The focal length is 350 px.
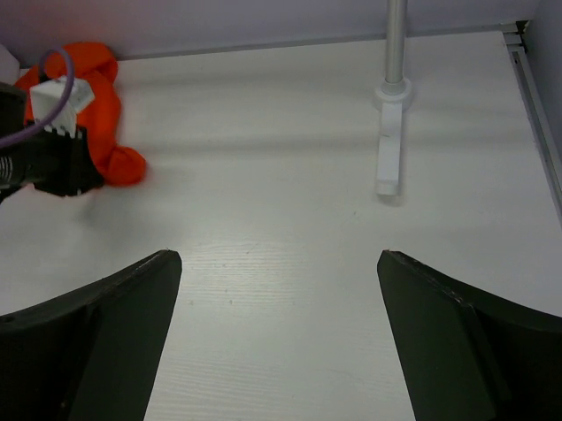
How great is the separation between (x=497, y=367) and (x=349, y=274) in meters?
0.37

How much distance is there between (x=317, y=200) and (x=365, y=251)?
3.86 inches

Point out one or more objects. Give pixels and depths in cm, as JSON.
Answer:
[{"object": "t-shirt", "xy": [105, 83], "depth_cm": 64.6}]

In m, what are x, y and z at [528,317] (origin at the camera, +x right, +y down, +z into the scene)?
(0.053, 0.023, 0.075)

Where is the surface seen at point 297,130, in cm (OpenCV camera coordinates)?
(2.7, -12.7, 55.3)

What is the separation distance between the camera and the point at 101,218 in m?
0.54

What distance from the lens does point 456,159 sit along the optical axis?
484 mm

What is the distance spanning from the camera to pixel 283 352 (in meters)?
0.41

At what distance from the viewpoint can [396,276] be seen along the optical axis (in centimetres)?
12.7

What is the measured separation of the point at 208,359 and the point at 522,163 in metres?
0.48

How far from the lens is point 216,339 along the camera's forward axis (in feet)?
1.40

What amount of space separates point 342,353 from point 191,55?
1.977 ft

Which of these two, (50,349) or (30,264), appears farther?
(30,264)

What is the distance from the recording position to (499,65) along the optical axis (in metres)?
0.55

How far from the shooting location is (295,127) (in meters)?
0.56

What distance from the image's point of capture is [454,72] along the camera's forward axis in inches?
21.92

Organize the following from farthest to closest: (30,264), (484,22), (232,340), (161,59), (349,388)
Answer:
(161,59), (484,22), (30,264), (232,340), (349,388)

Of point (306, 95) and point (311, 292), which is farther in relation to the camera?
point (306, 95)
